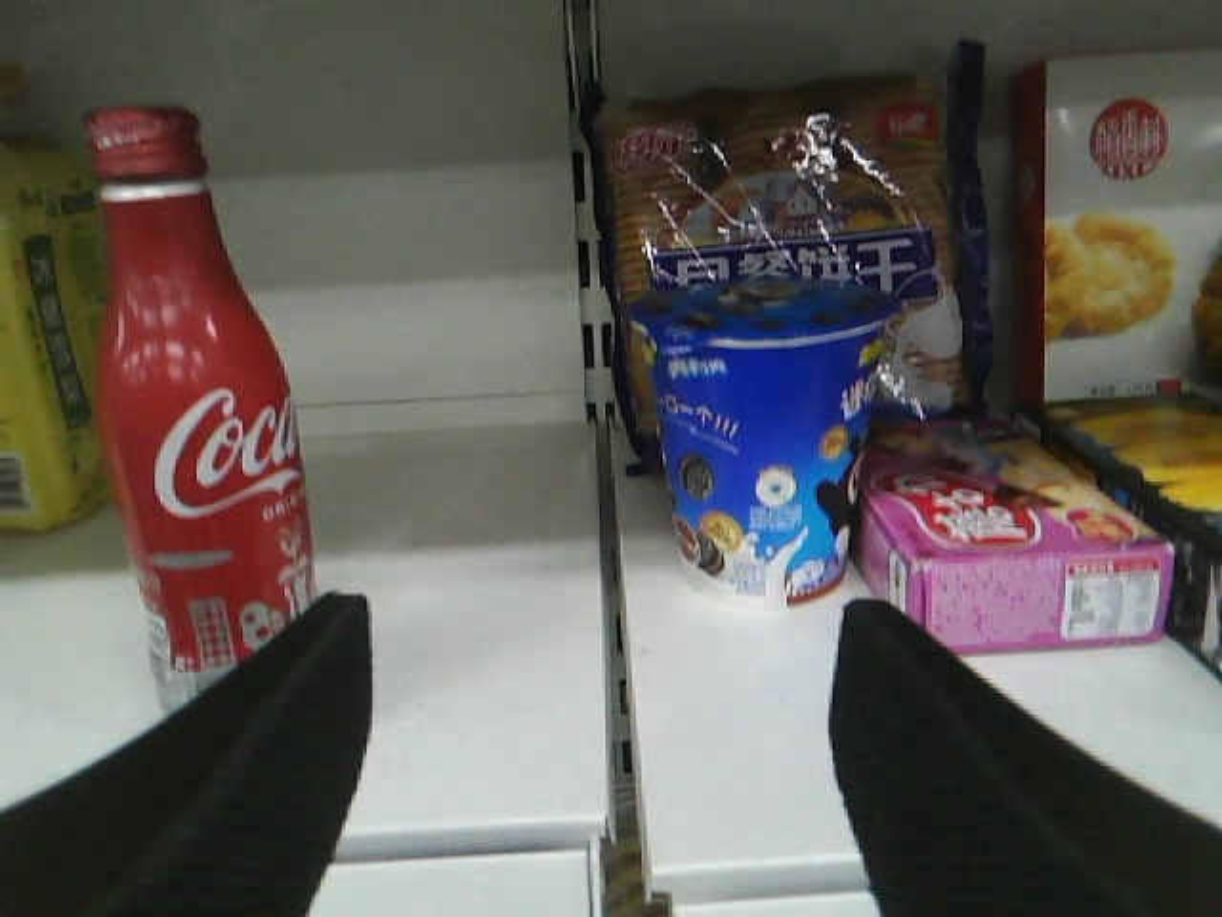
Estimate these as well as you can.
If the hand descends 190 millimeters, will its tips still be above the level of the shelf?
Nope
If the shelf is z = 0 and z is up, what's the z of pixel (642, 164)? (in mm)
Approx. 152 millimeters
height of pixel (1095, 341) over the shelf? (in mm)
Approx. 52 millimeters
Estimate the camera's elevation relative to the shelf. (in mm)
Approx. 184 millimeters
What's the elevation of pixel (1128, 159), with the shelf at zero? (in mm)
Approx. 140 millimeters
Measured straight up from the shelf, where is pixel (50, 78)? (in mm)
Approx. 211 millimeters
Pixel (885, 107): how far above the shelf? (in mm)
Approx. 171 millimeters
